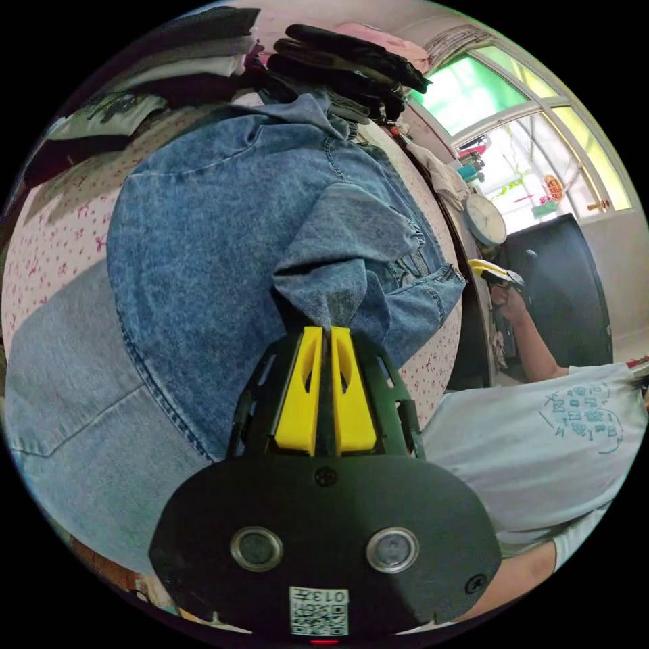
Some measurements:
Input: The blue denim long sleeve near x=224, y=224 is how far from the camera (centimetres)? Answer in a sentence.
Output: In this image, the depth of the blue denim long sleeve near x=224, y=224 is roughly 17.2 cm.
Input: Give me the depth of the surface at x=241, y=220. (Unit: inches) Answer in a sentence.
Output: The range from the camera to the surface at x=241, y=220 is 7.1 in.
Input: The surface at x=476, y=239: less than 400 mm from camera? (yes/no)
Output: no
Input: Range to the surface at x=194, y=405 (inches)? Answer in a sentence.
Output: The surface at x=194, y=405 appears at a camera distance of 5.3 in.
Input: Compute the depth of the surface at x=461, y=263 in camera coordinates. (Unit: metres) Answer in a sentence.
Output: Seen from the camera, the surface at x=461, y=263 lies at a depth of 0.594 m.
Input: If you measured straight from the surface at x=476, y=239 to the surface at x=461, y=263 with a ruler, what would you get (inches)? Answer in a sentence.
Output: From the surface at x=476, y=239 to the surface at x=461, y=263 it is 15.8 in.
